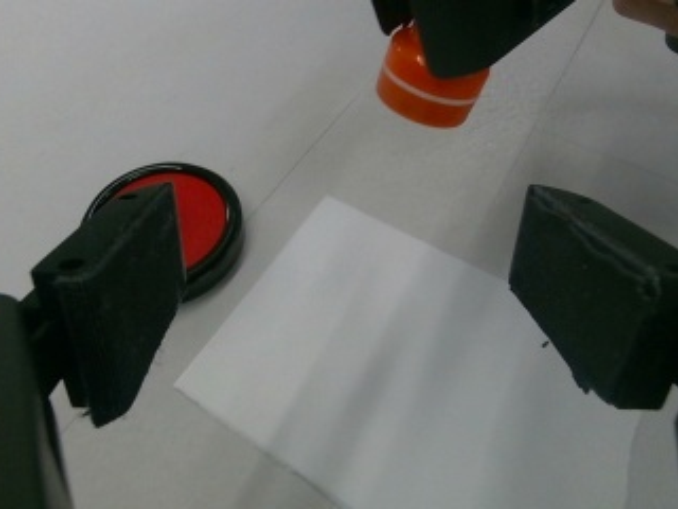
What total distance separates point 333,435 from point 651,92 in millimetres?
259

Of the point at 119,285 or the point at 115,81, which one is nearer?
the point at 119,285

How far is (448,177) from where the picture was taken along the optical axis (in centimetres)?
22.5

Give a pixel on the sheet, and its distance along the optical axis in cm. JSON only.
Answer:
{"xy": [420, 359], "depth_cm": 17.4}

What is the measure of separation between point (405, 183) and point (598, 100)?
0.424ft

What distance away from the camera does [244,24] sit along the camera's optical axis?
29.2cm

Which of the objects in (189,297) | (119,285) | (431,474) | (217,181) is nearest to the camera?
(119,285)

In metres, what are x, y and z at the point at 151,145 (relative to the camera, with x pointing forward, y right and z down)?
(0.230, -0.096, -0.056)

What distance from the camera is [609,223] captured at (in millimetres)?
73

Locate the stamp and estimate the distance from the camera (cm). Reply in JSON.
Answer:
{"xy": [431, 83], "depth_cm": 10.8}

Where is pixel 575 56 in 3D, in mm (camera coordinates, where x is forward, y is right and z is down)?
(282, 142, -120)

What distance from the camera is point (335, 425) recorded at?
0.160 meters

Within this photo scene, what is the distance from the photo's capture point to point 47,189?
211 mm

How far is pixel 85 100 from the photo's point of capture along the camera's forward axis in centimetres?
24.7

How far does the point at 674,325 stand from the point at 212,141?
21.3 cm

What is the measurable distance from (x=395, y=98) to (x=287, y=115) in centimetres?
14.2

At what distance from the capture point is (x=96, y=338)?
0.067 metres

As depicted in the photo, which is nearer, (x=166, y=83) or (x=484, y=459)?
(x=484, y=459)

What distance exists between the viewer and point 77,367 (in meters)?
0.068
